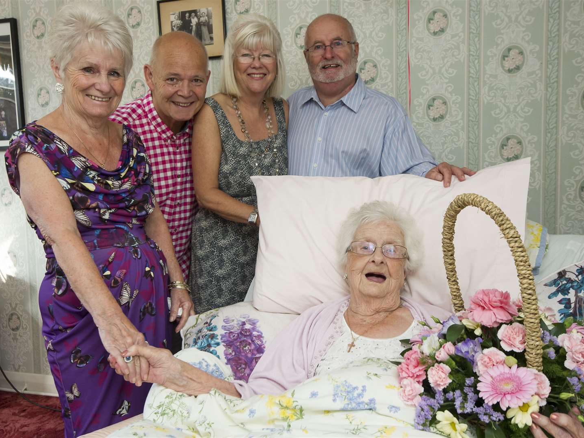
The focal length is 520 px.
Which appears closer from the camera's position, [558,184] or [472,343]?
[472,343]

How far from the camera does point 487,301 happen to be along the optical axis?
3.84ft

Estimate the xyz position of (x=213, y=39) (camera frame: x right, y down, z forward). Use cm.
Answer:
(-39, -88, 257)

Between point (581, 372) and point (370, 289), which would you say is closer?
point (581, 372)

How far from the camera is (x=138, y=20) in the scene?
8.95ft

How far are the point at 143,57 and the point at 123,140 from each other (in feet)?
4.14

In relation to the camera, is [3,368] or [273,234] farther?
[3,368]

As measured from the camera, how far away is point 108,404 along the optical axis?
1.55 metres

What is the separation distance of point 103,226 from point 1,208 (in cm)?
196

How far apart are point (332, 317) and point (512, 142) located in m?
1.21

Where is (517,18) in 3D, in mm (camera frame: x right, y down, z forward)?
(944, -838, 2190)

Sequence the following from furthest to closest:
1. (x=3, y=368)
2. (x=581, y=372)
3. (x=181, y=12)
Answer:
(x=3, y=368) → (x=181, y=12) → (x=581, y=372)

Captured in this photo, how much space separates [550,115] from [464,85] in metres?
0.37

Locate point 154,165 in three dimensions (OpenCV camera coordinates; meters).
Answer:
(-0.52, -0.20, 1.98)

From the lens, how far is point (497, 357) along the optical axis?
108 cm

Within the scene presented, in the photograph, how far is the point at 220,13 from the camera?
255 cm

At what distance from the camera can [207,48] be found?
2.58m

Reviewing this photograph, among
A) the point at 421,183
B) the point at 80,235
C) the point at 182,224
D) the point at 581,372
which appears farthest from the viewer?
the point at 182,224

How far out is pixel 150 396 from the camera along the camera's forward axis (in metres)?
1.35

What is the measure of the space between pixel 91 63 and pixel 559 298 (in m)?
1.53

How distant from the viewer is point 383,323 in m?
1.58

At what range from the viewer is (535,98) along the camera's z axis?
2207 mm

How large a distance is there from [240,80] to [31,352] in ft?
7.26
